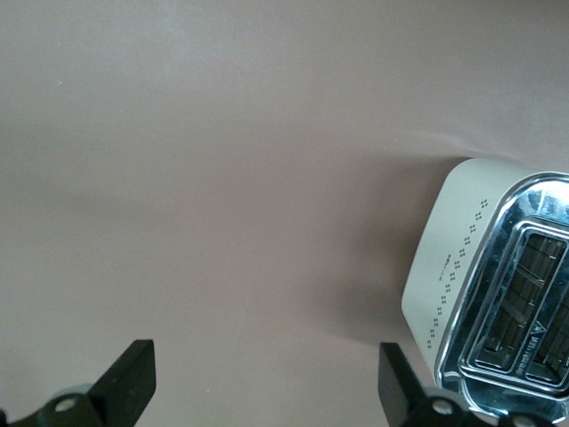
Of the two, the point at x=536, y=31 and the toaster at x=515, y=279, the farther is the point at x=536, y=31.
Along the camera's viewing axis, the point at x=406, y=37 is 46 centimeters out.
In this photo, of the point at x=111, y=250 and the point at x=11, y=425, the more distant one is the point at x=111, y=250.
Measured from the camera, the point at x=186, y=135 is 51 centimeters away.
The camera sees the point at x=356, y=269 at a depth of 53 centimeters.
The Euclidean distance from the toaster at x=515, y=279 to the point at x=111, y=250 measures 51 centimeters.
